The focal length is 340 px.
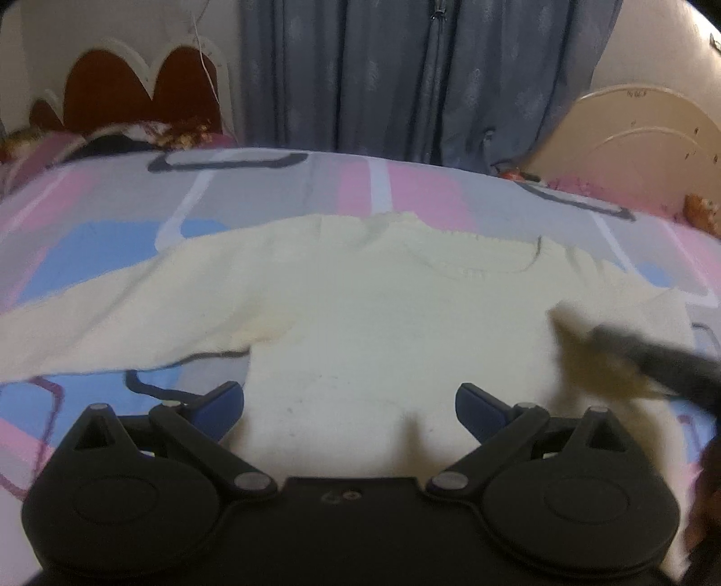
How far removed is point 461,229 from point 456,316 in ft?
0.423

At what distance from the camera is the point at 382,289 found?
0.889 ft

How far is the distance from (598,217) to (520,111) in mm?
828

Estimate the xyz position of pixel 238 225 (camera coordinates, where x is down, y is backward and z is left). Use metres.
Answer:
(-0.084, -0.326, 0.116)

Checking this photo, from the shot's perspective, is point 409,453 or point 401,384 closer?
point 409,453

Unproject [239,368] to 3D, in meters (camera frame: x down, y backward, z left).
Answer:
(0.043, -0.223, 0.078)

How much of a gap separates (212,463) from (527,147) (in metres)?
1.334

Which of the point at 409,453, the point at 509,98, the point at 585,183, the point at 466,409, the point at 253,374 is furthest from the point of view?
the point at 585,183

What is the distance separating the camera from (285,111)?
107.3cm

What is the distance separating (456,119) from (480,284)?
1.031 metres

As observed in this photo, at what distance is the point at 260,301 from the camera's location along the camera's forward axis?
25.6 centimetres

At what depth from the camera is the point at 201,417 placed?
0.342ft

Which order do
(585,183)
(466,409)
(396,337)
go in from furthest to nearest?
(585,183)
(396,337)
(466,409)

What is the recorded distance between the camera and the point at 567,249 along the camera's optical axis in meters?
0.323

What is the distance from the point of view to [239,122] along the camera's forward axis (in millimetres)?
1163

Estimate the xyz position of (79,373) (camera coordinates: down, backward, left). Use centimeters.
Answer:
(5.4, -20.1, 22.0)

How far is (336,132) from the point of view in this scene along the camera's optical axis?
3.764ft

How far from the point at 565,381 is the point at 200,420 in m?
0.248

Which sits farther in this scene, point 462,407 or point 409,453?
point 409,453

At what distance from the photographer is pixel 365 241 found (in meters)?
0.308

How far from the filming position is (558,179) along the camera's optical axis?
3.831ft

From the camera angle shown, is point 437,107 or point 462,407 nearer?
point 462,407

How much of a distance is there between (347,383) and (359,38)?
1174 millimetres
